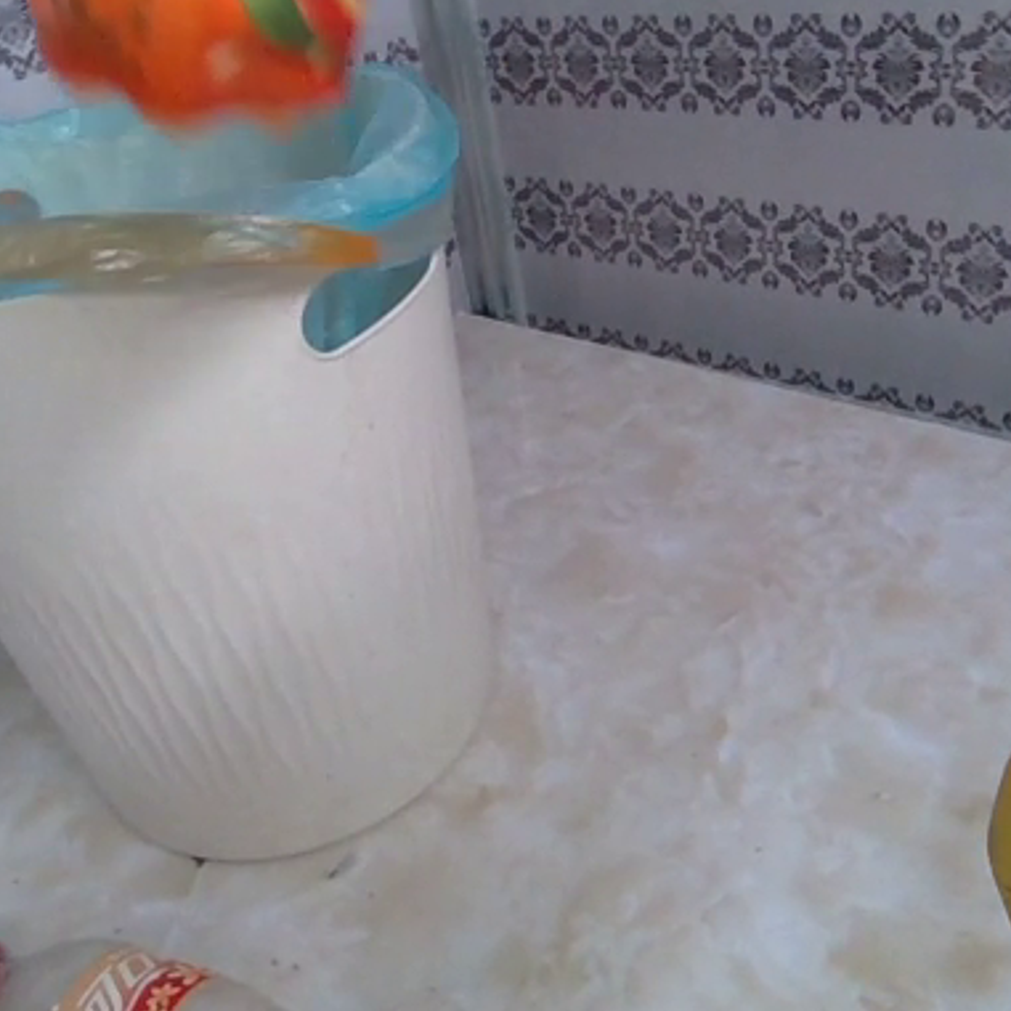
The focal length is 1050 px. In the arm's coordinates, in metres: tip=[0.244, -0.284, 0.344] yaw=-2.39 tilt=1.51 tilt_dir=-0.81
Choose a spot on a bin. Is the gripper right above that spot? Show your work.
Bin: at (165, 534)
Going straight down, the gripper lands: below the image
Gap right in the image ≈ -0.129 m
Gap up in the image ≈ 0.233 m
Image right, in the arm's axes = (cos(yaw), sin(yaw)) = (cos(-2.39), sin(-2.39)) = (-0.731, -0.683)
Image up, in the arm's axes = (-sin(yaw), cos(yaw)) = (0.683, -0.731)
Move = gap right × image right + gap up × image up = -0.129 × (-0.731, -0.683) + 0.233 × (0.683, -0.731) = (0.253, -0.082) m
Target = tip + move = (0.244, -0.284) + (0.253, -0.082) = (0.497, -0.366) m
Length of the move = √(0.253² + (-0.082)²) = 0.266 m
Lined up (within 0.02 m)? 0.266 ≥ 0.02, so no
